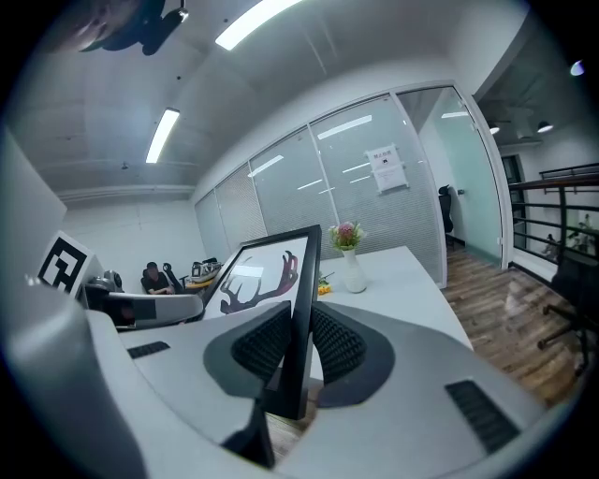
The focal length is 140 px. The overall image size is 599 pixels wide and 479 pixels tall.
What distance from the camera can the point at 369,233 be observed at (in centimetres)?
150.1

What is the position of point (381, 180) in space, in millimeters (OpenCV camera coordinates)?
(842, -584, 1349)

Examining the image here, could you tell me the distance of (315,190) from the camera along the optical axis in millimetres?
1708

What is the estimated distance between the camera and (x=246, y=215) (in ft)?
7.73

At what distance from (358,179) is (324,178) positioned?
1.345ft

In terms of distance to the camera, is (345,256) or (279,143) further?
(279,143)

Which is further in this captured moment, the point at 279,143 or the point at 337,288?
the point at 279,143

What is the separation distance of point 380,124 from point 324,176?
89.3cm

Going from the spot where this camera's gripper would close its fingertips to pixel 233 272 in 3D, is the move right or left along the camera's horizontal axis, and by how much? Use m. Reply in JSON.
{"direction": "left", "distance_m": 0.084}

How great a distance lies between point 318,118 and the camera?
1.49 metres

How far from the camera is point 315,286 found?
0.12 metres

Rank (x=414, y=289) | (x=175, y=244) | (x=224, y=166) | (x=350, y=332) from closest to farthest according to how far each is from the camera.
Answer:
(x=350, y=332)
(x=414, y=289)
(x=224, y=166)
(x=175, y=244)

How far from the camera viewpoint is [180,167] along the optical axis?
8.472 feet

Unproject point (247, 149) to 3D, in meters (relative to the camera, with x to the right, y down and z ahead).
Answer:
(-0.944, -1.459, 2.115)

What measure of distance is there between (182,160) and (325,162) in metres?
3.29

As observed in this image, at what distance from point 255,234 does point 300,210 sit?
0.97m

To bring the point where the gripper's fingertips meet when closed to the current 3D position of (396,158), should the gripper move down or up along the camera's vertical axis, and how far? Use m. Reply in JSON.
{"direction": "up", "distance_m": 0.856}

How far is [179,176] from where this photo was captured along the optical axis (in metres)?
2.80

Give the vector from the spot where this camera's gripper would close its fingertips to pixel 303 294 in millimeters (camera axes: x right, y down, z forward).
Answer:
(8, 0, 13)

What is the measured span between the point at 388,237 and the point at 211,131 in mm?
3691

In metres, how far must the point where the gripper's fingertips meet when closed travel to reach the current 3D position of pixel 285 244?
0.08

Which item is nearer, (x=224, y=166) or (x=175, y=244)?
(x=224, y=166)

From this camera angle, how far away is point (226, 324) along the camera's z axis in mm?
64

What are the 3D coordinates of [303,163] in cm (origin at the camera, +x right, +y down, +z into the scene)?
(1.2, -92.6, 172.3)

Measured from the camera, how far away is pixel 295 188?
72.35 inches

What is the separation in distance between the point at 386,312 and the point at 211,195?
353.7 cm

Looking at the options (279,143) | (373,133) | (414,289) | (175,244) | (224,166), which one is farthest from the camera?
(175,244)
